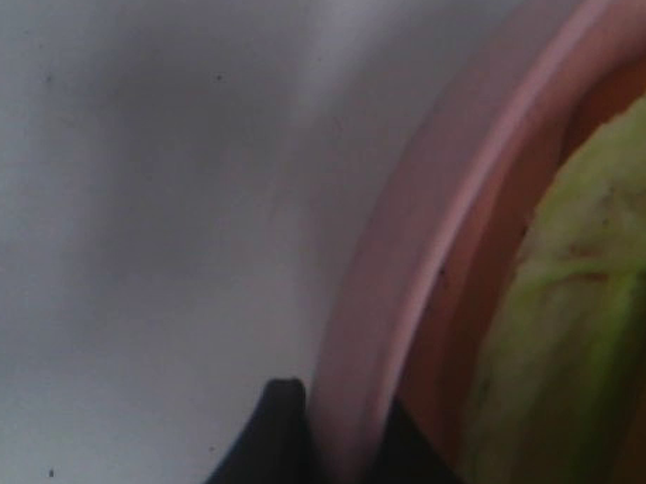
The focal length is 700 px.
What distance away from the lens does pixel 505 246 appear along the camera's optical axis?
120 mm

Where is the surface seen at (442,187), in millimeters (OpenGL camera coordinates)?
(14, 6, -83)

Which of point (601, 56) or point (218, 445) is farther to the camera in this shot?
point (218, 445)

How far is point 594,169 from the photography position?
114 mm

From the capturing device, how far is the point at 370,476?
87mm

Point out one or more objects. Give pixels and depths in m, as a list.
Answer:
- round pink plate (434,245): 0.081 m
- sandwich (589,344): 0.108 m

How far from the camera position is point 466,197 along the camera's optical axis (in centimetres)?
8.1

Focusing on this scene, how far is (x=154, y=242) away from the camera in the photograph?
0.179 m

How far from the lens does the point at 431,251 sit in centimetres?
8.1

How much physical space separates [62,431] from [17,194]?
5.9cm

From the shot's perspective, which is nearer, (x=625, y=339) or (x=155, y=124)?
(x=625, y=339)

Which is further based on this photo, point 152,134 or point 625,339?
point 152,134

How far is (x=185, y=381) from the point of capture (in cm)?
18.9

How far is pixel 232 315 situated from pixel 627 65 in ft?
0.382

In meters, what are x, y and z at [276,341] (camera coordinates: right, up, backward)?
(-0.013, -0.029, -0.202)

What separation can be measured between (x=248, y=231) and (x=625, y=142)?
10.5 centimetres

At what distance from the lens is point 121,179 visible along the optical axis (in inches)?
6.78

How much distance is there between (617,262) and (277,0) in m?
0.117
